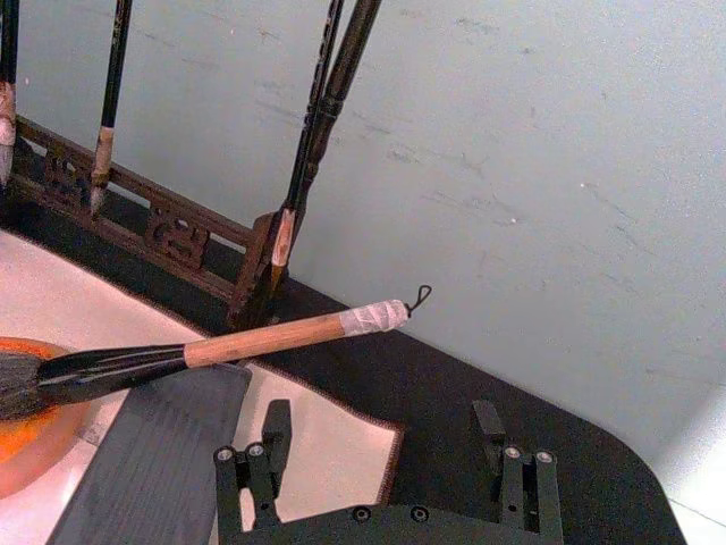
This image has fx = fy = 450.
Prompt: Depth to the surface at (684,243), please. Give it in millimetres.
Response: Around 379 millimetres.

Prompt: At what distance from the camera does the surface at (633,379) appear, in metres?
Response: Around 0.433 metres.

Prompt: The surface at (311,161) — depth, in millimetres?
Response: Around 272 millimetres.

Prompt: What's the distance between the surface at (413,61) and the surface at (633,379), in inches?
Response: Around 14.4 inches.

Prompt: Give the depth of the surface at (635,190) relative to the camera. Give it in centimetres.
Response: Around 37.5 centimetres.

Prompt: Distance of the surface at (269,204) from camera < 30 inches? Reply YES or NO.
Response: YES.

